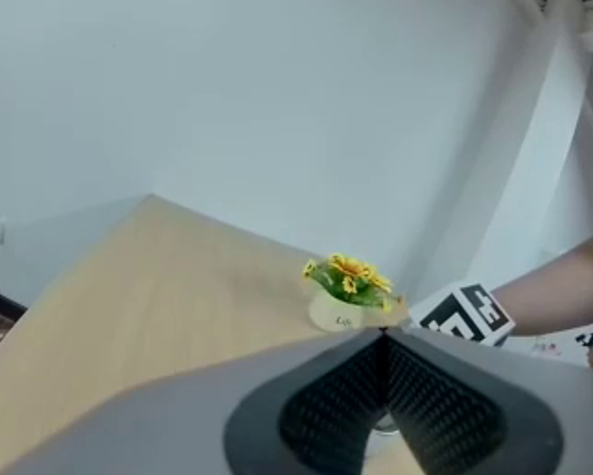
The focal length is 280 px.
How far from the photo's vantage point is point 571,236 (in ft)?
5.920

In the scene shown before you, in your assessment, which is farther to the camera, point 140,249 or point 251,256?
point 251,256

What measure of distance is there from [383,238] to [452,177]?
1.583ft

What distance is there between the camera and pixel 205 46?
827 millimetres

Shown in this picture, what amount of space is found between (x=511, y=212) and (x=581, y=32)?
1.327 metres

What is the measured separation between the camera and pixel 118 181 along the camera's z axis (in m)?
0.931

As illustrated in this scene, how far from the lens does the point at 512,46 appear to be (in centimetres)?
101.8

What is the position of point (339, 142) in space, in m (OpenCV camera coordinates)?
(0.161, -0.374, 1.047)

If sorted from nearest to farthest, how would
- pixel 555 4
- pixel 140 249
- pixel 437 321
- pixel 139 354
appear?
pixel 437 321 → pixel 139 354 → pixel 140 249 → pixel 555 4

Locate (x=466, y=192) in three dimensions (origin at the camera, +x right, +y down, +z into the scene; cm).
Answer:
(87.6, -22.2, 124.6)

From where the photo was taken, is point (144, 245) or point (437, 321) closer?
point (437, 321)

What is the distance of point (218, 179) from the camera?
1002 mm

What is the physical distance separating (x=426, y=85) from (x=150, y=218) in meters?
1.182

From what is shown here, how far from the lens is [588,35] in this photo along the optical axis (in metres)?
0.792

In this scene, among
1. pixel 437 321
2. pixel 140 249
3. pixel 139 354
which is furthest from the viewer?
pixel 140 249

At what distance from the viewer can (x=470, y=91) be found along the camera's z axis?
1071mm

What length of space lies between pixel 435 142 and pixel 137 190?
49.20 inches

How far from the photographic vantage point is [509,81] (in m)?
1.092

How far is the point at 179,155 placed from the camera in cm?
94.6

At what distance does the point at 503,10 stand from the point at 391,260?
1.549 metres

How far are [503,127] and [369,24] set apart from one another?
0.879m

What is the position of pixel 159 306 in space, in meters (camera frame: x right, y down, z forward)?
(-0.228, 0.115, 0.463)

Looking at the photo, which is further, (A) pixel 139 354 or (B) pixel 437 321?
(A) pixel 139 354
